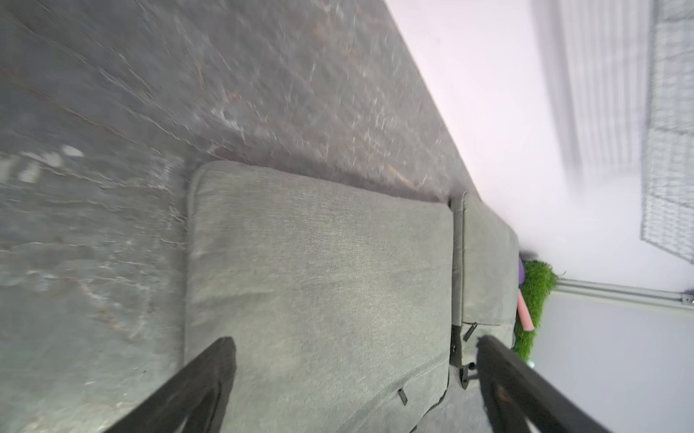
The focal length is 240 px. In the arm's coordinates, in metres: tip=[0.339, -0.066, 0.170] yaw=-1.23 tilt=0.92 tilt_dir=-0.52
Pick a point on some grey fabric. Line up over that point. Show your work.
Grey fabric: at (319, 263)
Where the gripper would land: (235, 294)
Error right in the image ~ 0.073 m
Error up in the image ~ 0.017 m
Image right, in the arm's axes = (cos(yaw), sin(yaw)) = (cos(-1.23), sin(-1.23)) = (0.334, -0.942)
Image up, in the arm's axes = (-sin(yaw), cos(yaw)) = (0.942, 0.334)
Move = error right * image right + error up * image up = 0.073 * (0.334, -0.942) + 0.017 * (0.942, 0.334) = (0.040, -0.063) m
Target = tip + move = (0.339, -0.066) + (0.040, -0.063) = (0.379, -0.129) m
Length of the move = sqrt(0.040**2 + (-0.063)**2) = 0.075 m
Already lined up (within 0.02 m)? 0.075 >= 0.02, so no
